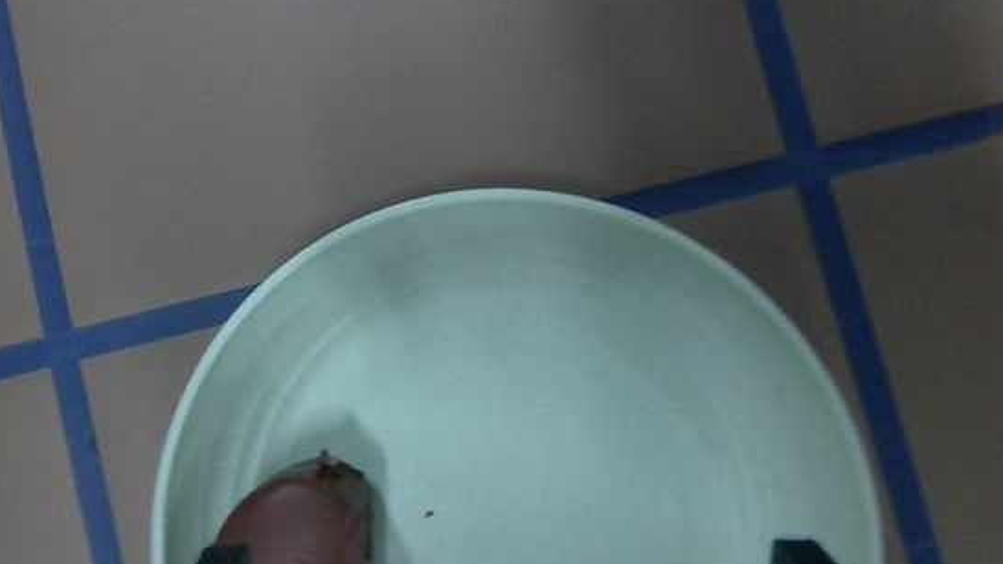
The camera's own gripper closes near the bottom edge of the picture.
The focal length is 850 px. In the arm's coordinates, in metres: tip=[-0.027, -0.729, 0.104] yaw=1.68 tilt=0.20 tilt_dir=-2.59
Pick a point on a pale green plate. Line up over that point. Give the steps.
Pale green plate: pixel (586, 419)
Going straight down, the gripper lands at: (507, 469)
Error right in the image ≈ 0.024 m
Error up in the image ≈ 0.015 m
Image right, in the arm's axes = (cos(yaw), sin(yaw)) = (cos(1.68), sin(1.68)) = (-0.109, 0.994)
Image up, in the arm's axes = (-sin(yaw), cos(yaw)) = (-0.994, -0.109)
Move = error right × image right + error up × image up = 0.024 × (-0.109, 0.994) + 0.015 × (-0.994, -0.109) = (-0.018, 0.022) m
New position = tip + move = (-0.027, -0.729) + (-0.018, 0.022) = (-0.045, -0.707) m
Length of the move = √((-0.018)² + 0.022²) = 0.028 m
Lined up before moving (within 0.02 m)? 0.028 ≥ 0.02, so no
